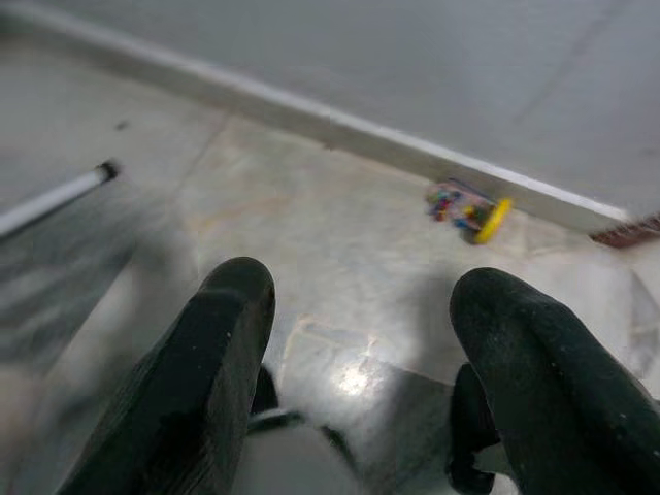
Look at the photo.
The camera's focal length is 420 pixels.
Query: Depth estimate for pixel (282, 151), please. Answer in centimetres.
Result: 71.8 centimeters.
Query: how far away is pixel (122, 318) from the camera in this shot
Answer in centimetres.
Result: It's about 63.7 centimeters away.
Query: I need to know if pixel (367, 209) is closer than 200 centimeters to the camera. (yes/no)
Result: yes
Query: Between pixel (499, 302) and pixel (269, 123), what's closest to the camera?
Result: Pixel (499, 302) sits closer.
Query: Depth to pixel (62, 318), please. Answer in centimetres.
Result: Approximately 62.9 centimeters.
